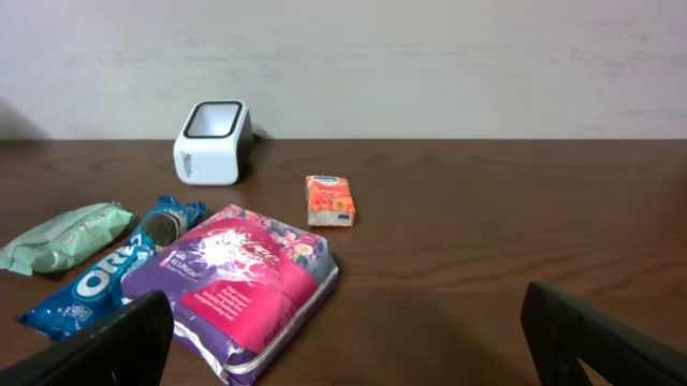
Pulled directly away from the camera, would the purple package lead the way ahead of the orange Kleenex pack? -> No
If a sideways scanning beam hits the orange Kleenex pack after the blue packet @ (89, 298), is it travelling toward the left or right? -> Right
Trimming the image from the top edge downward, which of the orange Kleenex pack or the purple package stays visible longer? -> The purple package
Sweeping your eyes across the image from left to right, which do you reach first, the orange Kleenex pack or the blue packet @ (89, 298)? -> The blue packet
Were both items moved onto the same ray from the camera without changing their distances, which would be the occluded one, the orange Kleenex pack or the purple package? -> The orange Kleenex pack
